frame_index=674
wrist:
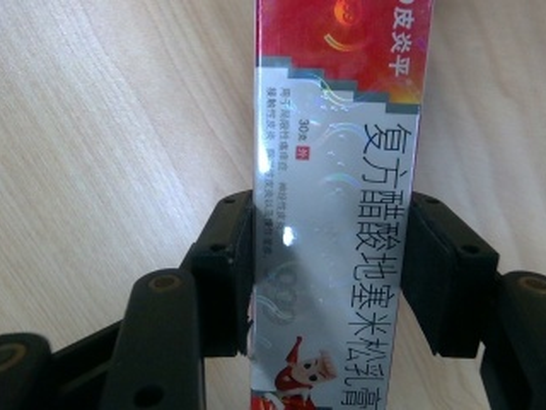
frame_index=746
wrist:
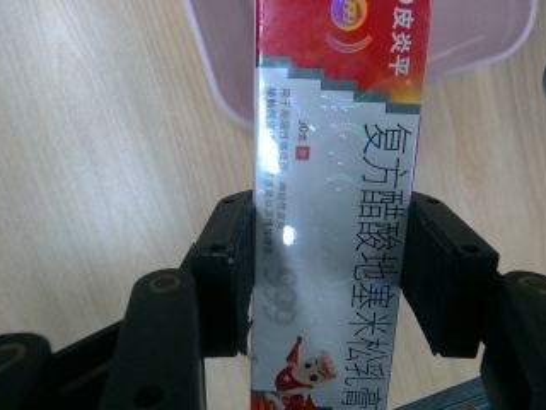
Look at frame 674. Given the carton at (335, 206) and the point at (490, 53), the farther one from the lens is the point at (490, 53).
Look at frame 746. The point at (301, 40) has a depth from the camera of 2.9 in.
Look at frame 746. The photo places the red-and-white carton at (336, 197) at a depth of 3.2 in.
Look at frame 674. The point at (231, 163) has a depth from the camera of 6.2 in.
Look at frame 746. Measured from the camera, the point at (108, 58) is 10.5 in away.
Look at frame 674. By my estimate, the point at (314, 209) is 3.1 in from the camera.
